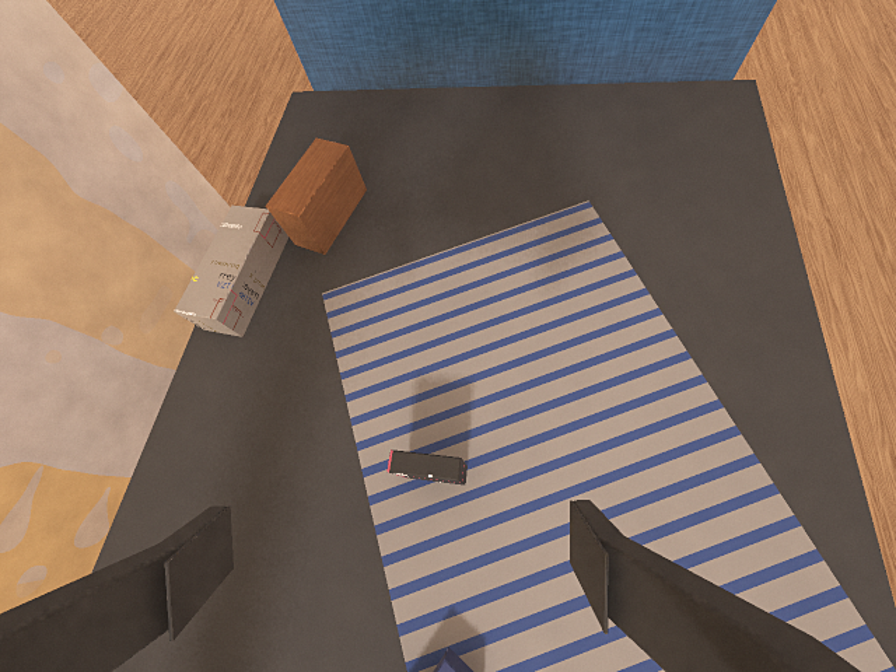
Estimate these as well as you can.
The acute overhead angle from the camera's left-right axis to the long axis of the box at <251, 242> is 77 degrees.
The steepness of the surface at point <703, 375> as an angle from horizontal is 3 degrees.
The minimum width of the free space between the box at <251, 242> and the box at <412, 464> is 19.7 centimeters.
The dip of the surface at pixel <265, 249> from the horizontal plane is 90 degrees.
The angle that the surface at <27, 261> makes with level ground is 90 degrees.
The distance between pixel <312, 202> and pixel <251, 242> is 6.9 centimeters.
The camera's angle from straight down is 24 degrees.
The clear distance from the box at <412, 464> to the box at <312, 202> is 21.9 centimeters.
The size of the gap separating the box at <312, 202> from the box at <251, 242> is 1.0 centimeters.
